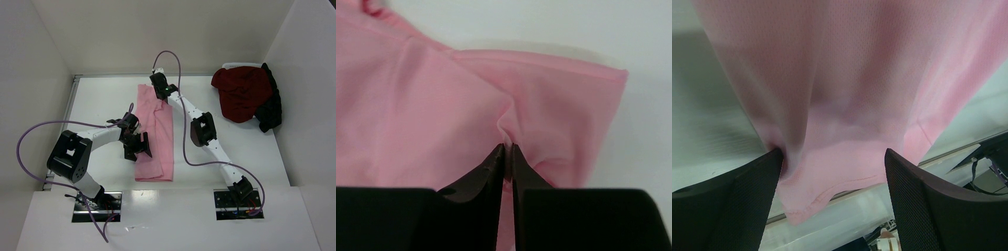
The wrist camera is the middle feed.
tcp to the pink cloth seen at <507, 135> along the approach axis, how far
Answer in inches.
0.6 inches
